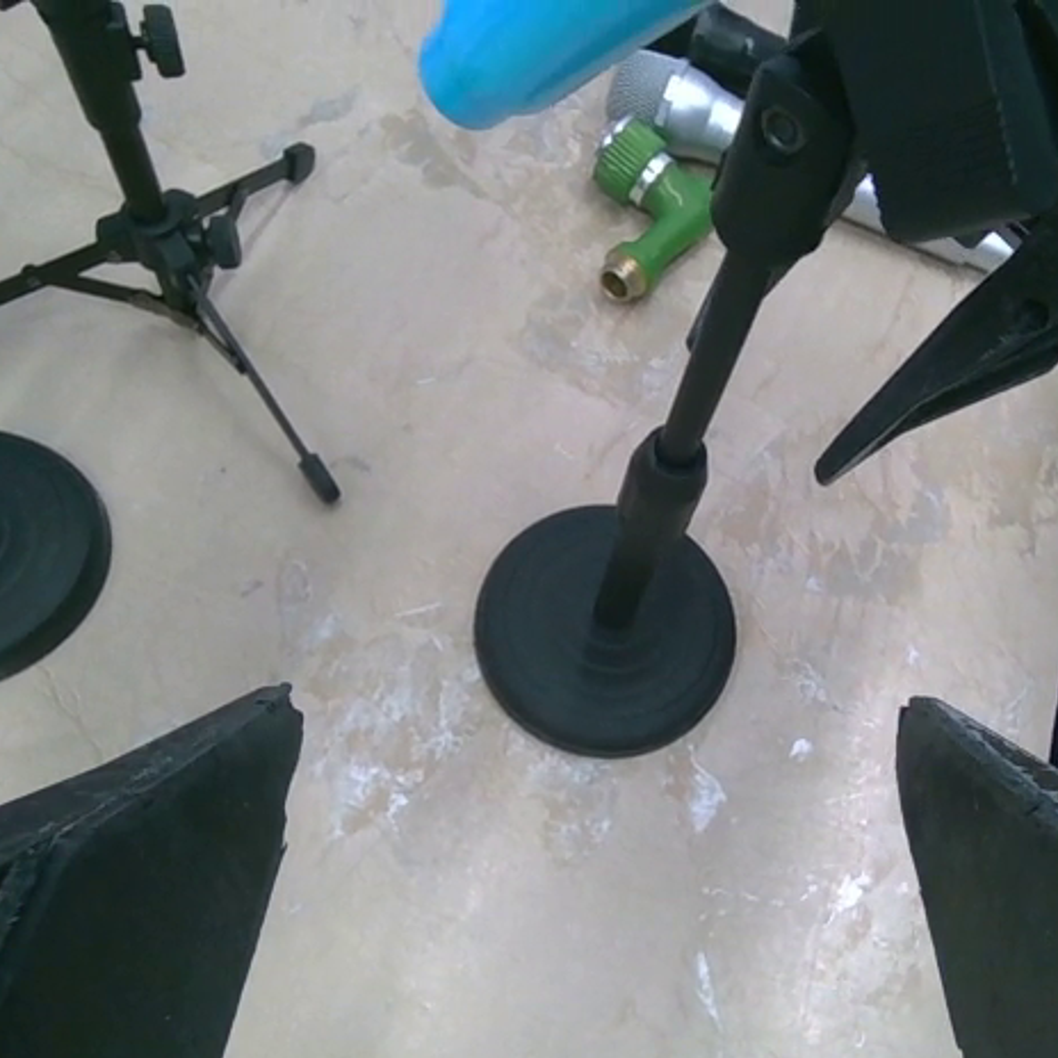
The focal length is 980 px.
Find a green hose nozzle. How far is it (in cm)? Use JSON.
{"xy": [646, 181], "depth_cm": 50.3}
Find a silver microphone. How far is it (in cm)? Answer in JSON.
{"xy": [666, 92], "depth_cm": 50.7}
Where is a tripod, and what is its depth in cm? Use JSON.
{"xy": [169, 233], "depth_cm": 38.5}
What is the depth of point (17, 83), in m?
0.489
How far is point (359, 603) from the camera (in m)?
0.406
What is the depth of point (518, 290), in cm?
48.8
